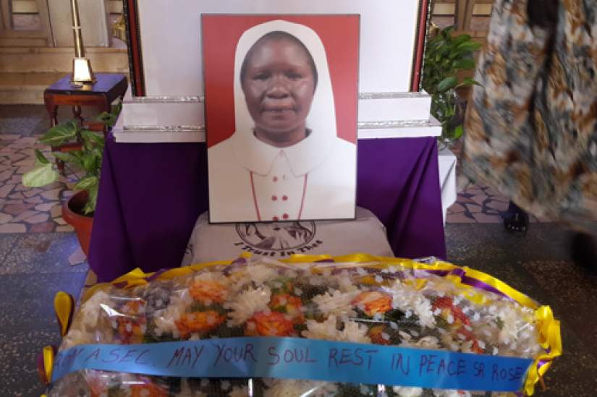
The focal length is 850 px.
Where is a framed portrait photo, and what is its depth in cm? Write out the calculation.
Position in the image: (281, 116)
Opposite edges: (279, 15), (282, 220)
Apparent size = √((282 − 279)² + (220 − 15)²) = 205 px
Real size ≈ 57.8 cm
Distance from the camera = focal length × real size ÷ apparent size = 850 × 57.8 ÷ 205 = 239.7 cm
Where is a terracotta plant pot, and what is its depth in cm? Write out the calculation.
Position in the image: (79, 218)
Opposite edges: (73, 195), (87, 254)
Apparent size = √((87 − 73)² + (254 − 195)²) = 61 px
Real size ≈ 22.4 cm
Distance from the camera = focal length × real size ÷ apparent size = 850 × 22.4 ÷ 61 = 312.1 cm
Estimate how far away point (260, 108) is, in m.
2.379
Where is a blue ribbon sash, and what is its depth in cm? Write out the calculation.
Position in the image: (302, 362)
Opposite edges: (59, 355), (526, 369)
Apparent size = √((526 − 59)² + (369 − 355)²) = 467 px
Real size ≈ 96.6 cm
Distance from the camera = focal length × real size ÷ apparent size = 850 × 96.6 ÷ 467 = 175.8 cm
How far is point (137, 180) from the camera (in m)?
2.447
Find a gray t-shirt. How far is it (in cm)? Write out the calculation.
Position in the image: (287, 238)
Opposite edges: (189, 243), (384, 234)
Apparent size = √((384 − 189)² + (243 − 234)²) = 195 px
Real size ≈ 54.9 cm
Distance from the camera = focal length × real size ÷ apparent size = 850 × 54.9 ÷ 195 = 239.3 cm
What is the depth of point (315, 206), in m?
2.467
